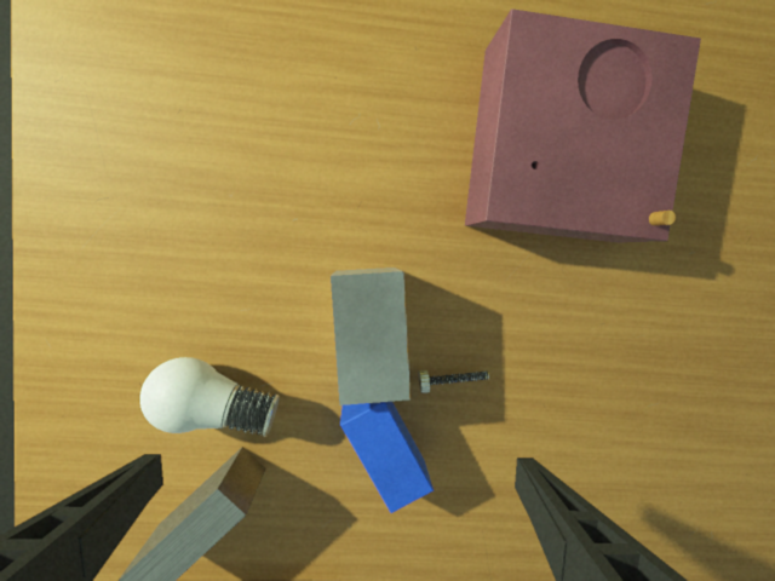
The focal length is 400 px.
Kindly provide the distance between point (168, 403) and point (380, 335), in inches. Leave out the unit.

5

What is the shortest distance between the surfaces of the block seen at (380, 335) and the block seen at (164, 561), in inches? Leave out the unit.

3

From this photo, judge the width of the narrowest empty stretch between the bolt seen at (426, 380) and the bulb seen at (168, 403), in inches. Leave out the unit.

3

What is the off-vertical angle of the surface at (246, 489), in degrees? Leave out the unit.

0

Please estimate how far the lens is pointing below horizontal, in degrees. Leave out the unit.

83

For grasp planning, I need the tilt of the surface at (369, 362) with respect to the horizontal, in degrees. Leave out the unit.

0

